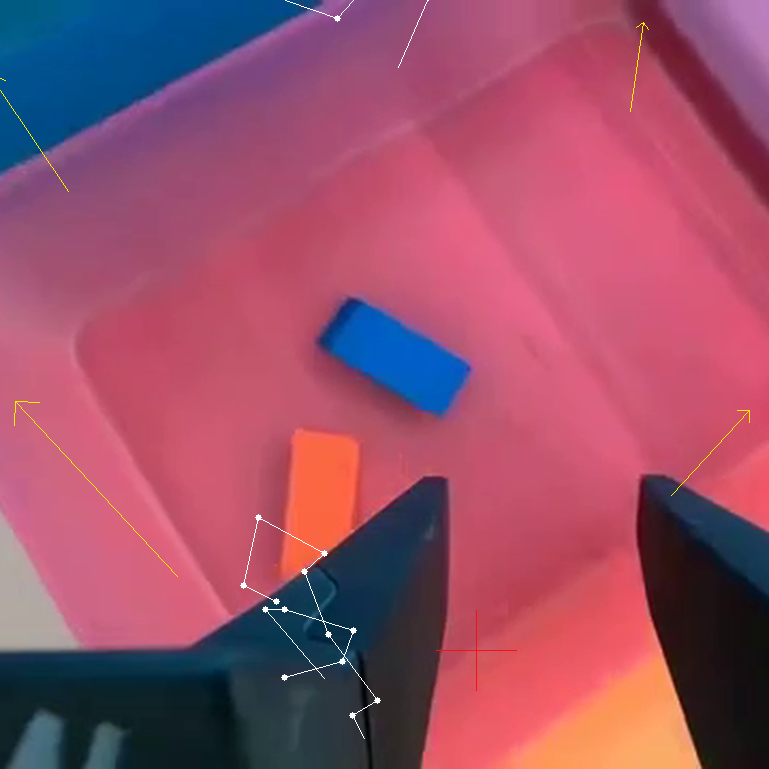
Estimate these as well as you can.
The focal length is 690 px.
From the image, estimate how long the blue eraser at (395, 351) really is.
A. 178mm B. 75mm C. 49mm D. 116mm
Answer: C
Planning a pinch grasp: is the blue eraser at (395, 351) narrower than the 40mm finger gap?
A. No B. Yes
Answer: B
